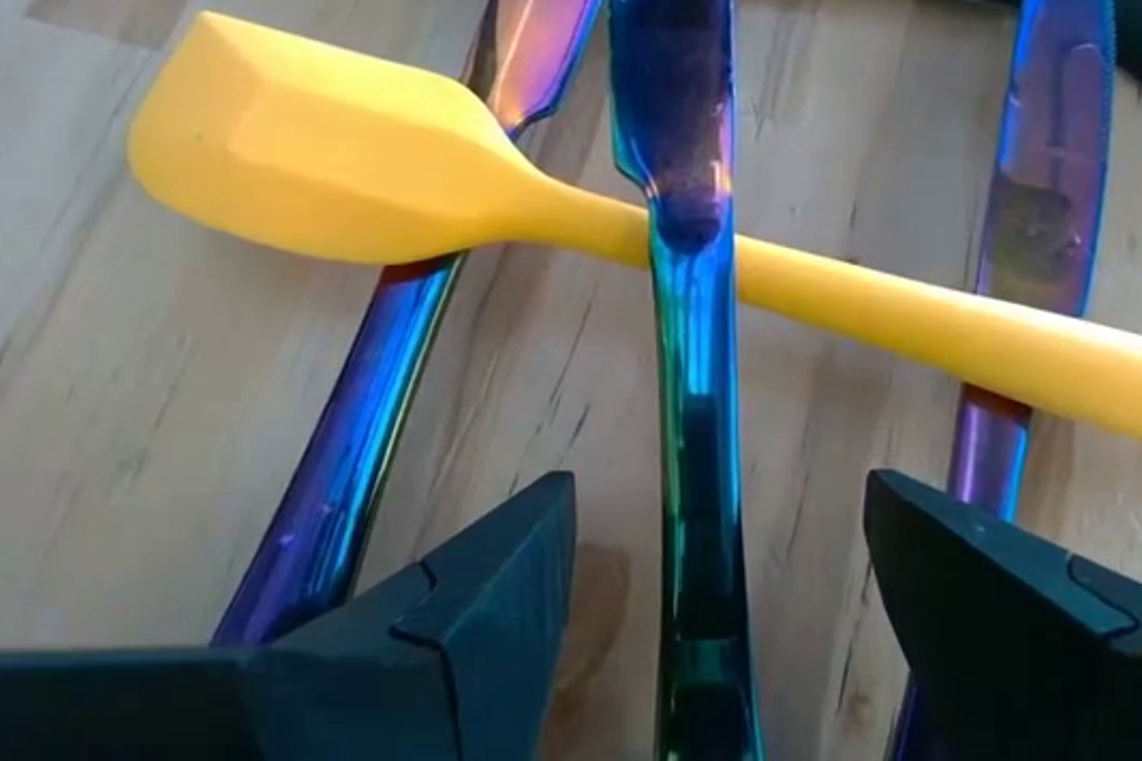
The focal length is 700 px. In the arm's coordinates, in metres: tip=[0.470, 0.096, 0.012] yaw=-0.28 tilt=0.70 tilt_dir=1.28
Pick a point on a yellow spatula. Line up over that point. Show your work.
Yellow spatula: pixel (503, 174)
Spot straight below the gripper: (732, 494)
Error right in the picture: about -0.037 m
Error up in the picture: about 0.050 m
Picture right, in the arm's axes = (cos(yaw), sin(yaw)) = (cos(-0.28), sin(-0.28)) = (0.961, -0.276)
Picture up, in the arm's axes = (-sin(yaw), cos(yaw)) = (0.276, 0.961)
Move = error right * picture right + error up * picture up = -0.037 * (0.961, -0.276) + 0.050 * (0.276, 0.961) = (-0.022, 0.058) m
Goal = tip + move = (0.470, 0.096) + (-0.022, 0.058) = (0.448, 0.154) m
Length of the move = sqrt((-0.022)^2 + 0.058^2) = 0.062 m
Lined up before moving (within 0.02 m)? 0.062 >= 0.02, so no
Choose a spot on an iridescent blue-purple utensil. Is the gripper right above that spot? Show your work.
Iridescent blue-purple utensil: pixel (691, 398)
Spot straight below the gripper: (732, 494)
Error right in the picture: about -0.007 m
Error up in the picture: about 0.010 m
Picture right, in the arm's axes = (cos(yaw), sin(yaw)) = (cos(-0.28), sin(-0.28)) = (0.961, -0.276)
Picture up, in the arm's axes = (-sin(yaw), cos(yaw)) = (0.276, 0.961)
Move = error right * picture right + error up * picture up = -0.007 * (0.961, -0.276) + 0.010 * (0.276, 0.961) = (-0.004, 0.012) m
Goal = tip + move = (0.470, 0.096) + (-0.004, 0.012) = (0.466, 0.108) m
Length of the move = sqrt((-0.004)^2 + 0.012^2) = 0.013 m
Lined up (within 0.02 m)? 0.013 < 0.02, so yes
